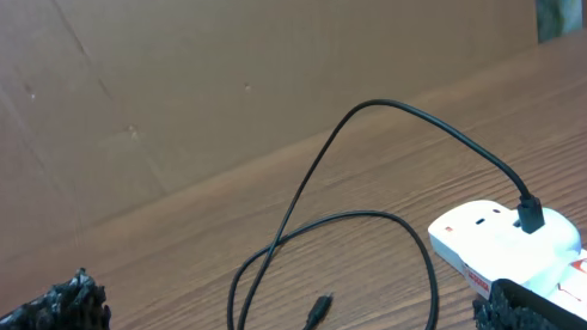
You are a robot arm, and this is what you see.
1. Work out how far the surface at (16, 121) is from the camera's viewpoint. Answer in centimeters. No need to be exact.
58 centimeters.
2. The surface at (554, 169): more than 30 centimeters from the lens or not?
Yes.
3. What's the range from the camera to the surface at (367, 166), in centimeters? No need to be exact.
50 centimeters.
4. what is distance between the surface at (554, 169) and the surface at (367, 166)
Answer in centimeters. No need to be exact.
21 centimeters.
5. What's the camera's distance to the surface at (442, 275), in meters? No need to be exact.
0.31 meters.
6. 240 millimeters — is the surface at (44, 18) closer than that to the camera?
No.
